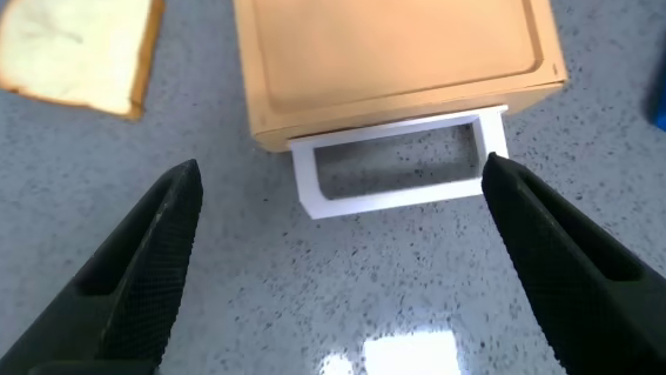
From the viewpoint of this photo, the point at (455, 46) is 24.0 cm away.
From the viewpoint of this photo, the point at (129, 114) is 30.1 cm away.
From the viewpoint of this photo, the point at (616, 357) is 7.1 cm away.
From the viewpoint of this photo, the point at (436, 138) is 30.9 cm away.
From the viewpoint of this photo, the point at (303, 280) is 30.2 cm away.
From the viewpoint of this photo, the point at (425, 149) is 30.9 cm away.
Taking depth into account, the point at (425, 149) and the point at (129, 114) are 24.3 cm apart.
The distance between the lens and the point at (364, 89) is 23.7 cm.
